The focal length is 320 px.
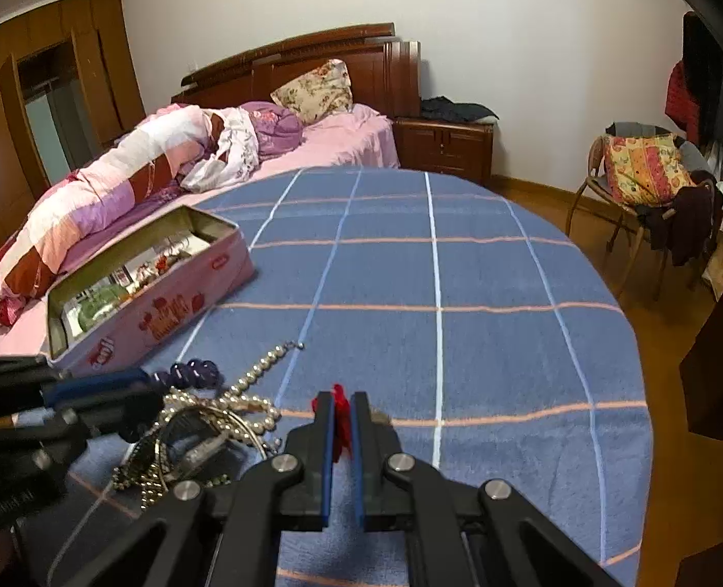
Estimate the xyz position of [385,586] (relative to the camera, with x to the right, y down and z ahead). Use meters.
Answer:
(0.013, 0.119, 0.087)

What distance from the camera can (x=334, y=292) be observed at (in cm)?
24.2

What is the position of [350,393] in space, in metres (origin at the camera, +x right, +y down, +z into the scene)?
(-0.006, 0.056, 0.173)

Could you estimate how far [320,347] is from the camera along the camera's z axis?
20.1cm

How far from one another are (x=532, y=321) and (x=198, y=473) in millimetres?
229

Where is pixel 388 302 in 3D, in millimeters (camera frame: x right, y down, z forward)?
(19, 6, 229)

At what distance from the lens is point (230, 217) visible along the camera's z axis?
366mm

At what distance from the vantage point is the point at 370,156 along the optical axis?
129.0 cm

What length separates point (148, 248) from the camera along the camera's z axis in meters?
0.308

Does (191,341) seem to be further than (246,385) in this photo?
Yes

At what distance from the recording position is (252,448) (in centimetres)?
14.8

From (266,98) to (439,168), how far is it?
46.30 inches

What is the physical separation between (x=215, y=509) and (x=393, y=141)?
67.00 inches

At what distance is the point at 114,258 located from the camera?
0.273 metres

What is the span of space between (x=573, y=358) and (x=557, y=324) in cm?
3.1

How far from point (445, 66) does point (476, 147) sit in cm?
62.4

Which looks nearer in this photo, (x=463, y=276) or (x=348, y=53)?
(x=463, y=276)

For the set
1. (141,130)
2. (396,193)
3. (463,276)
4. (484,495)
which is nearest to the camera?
(484,495)

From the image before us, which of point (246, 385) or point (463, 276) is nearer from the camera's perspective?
point (246, 385)

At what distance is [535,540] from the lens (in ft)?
0.148

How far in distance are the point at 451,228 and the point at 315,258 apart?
13.4 cm

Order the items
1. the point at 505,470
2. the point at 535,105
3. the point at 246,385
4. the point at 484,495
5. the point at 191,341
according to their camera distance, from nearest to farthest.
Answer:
the point at 484,495 < the point at 505,470 < the point at 246,385 < the point at 191,341 < the point at 535,105

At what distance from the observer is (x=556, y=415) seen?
13.9 cm
